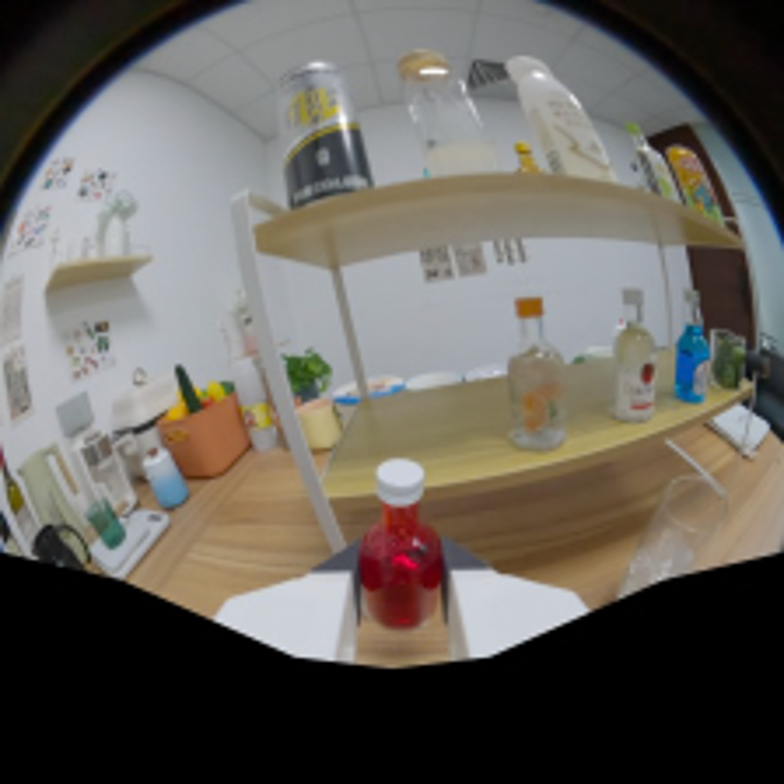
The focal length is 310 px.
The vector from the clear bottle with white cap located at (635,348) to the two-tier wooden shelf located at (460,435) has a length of 15.0 centimeters.
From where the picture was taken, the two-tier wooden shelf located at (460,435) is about 23.0 centimeters away.
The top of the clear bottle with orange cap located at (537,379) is 25.0 centimeters above the table.
